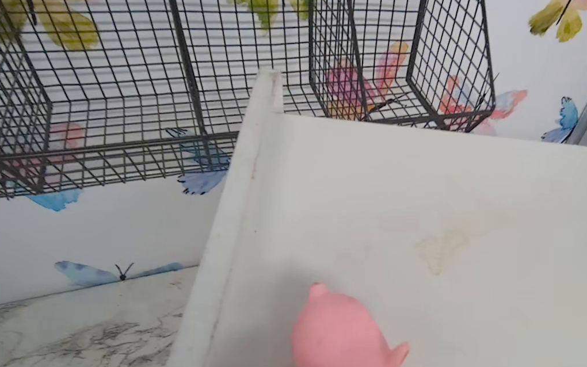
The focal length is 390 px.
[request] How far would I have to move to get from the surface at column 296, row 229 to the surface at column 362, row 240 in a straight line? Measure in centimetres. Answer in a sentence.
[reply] As the crow flies, the surface at column 296, row 229 to the surface at column 362, row 240 is 3.0 cm.
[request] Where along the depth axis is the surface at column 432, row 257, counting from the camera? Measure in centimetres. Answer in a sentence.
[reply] The surface at column 432, row 257 is at a depth of 16.2 cm.
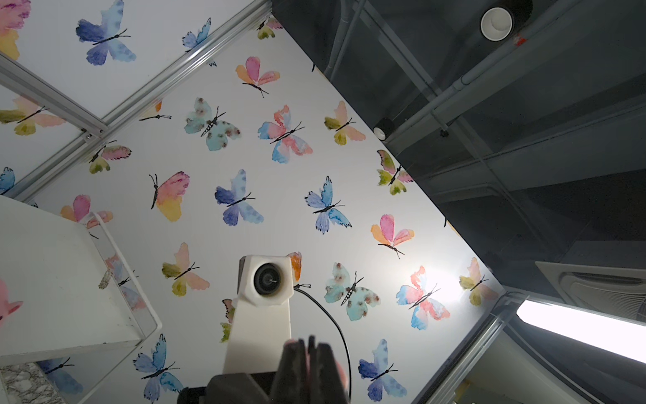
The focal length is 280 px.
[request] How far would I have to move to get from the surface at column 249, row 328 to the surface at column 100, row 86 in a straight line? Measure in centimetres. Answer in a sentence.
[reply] As the crow flies, the surface at column 249, row 328 to the surface at column 100, row 86 is 66.4 cm.
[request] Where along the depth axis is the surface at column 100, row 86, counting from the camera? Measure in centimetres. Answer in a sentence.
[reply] The surface at column 100, row 86 is at a depth of 56.3 cm.
